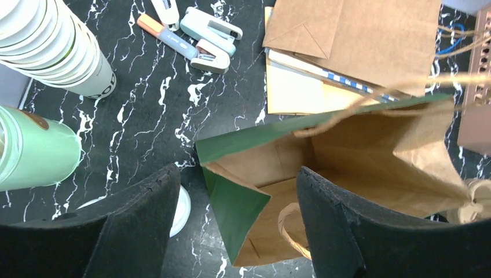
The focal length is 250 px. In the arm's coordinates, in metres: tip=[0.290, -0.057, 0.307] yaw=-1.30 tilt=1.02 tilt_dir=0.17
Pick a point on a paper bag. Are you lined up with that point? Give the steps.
Paper bag: pixel (367, 39)
Spot straight below the gripper: (210, 173)
Offset right in the picture ≈ 0.283 m
Offset up in the picture ≈ 0.248 m
Picture right, in the arm's axes = (cos(yaw), sin(yaw)) = (cos(-1.30), sin(-1.30)) = (0.267, -0.964)
Picture up, in the arm's axes = (-sin(yaw), cos(yaw)) = (0.964, 0.267)
Move = offset right × picture right + offset up × picture up = 0.283 × (0.267, -0.964) + 0.248 × (0.964, 0.267) = (0.315, -0.207) m
Target = tip + move = (0.290, -0.057) + (0.315, -0.207) = (0.605, -0.264) m
Distance to move = √(0.315² + (-0.207)²) = 0.377 m
Lined up (within 0.02 m)? 0.377 ≥ 0.02, so no
